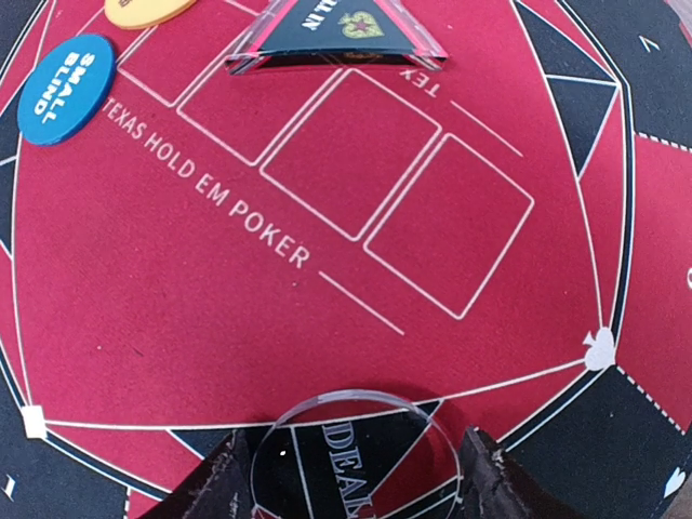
How far into the scene is the spot at column 161, row 151, counting from the camera? 10.1 cm
Measure how far the spot at column 161, row 151 and the spot at column 90, row 321 are from each other. 5.9 cm
Along the viewing direction, how far away is the spot at column 140, row 450? 9.2 cm
